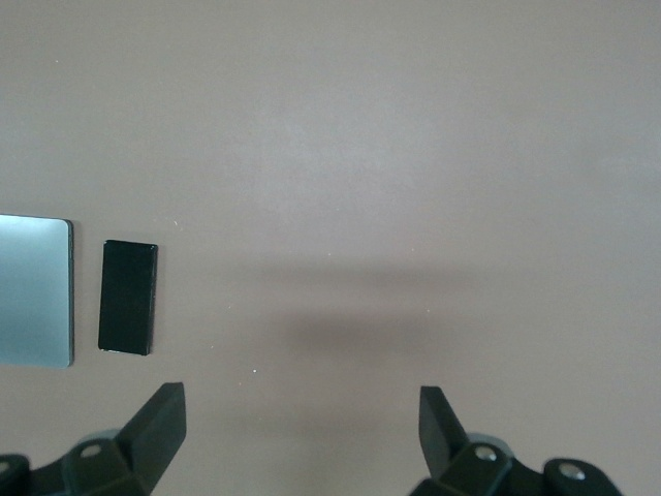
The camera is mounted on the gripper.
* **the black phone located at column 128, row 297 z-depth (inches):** 21.6
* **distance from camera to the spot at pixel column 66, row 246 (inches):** 21.4
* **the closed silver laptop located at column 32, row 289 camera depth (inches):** 21.7
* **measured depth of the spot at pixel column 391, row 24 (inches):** 20.0
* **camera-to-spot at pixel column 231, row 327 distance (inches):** 22.0
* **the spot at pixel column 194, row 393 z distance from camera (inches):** 22.5
